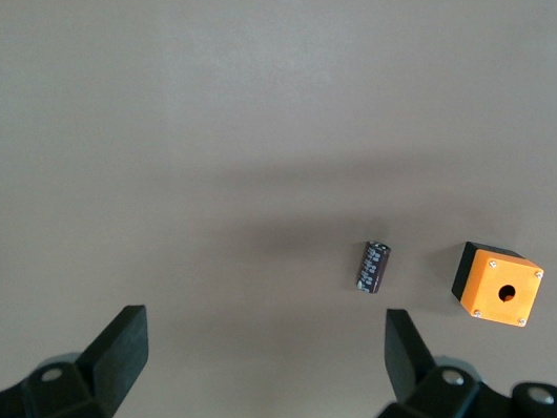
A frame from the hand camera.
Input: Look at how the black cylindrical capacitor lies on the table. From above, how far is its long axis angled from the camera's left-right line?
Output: 75°
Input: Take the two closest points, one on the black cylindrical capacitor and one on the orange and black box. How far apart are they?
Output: 9.9 cm
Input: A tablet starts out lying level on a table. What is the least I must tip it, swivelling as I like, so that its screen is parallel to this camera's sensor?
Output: 15°
